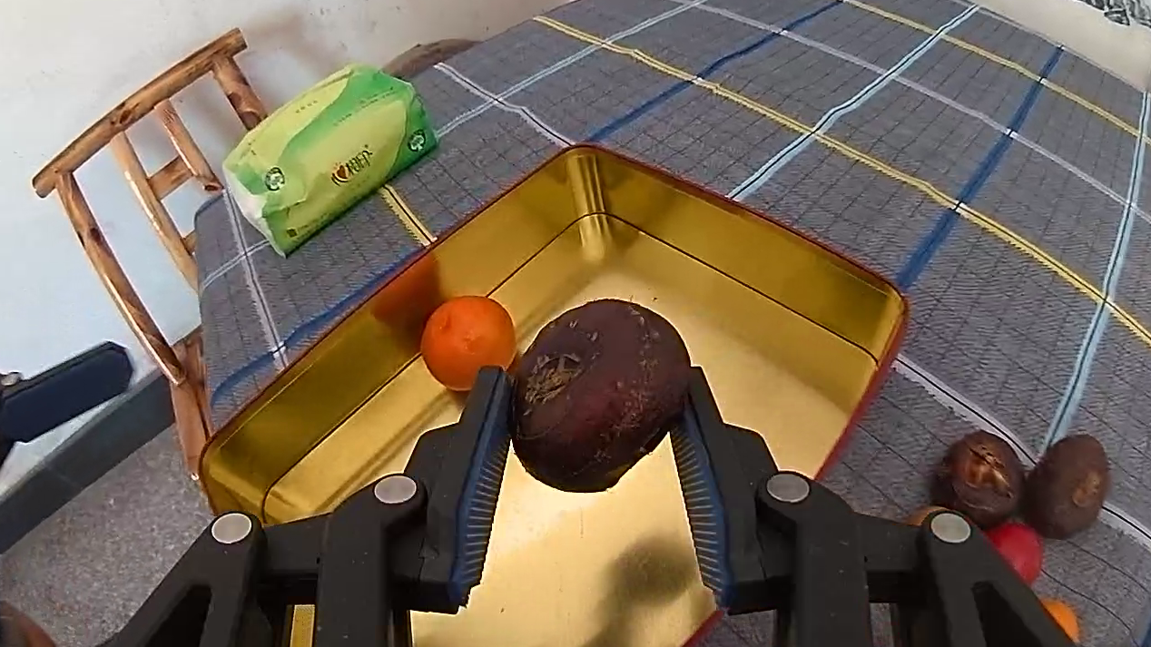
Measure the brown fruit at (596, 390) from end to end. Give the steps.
True size ≈ 4.0 cm
Edge pixels: (537, 478), (650, 311)
Apparent size = sqrt((650 - 537)^2 + (478 - 311)^2) = 202 px
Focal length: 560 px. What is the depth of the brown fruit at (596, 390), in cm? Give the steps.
Depth = focal length * true size / apparent size = 560 * 4.0 / 202 = 11.1 cm
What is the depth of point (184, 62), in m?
0.621
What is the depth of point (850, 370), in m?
0.210
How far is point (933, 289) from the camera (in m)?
0.229
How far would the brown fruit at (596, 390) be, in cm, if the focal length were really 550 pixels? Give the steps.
Depth = focal length * true size / apparent size = 550 * 4.0 / 202 = 10.9 cm
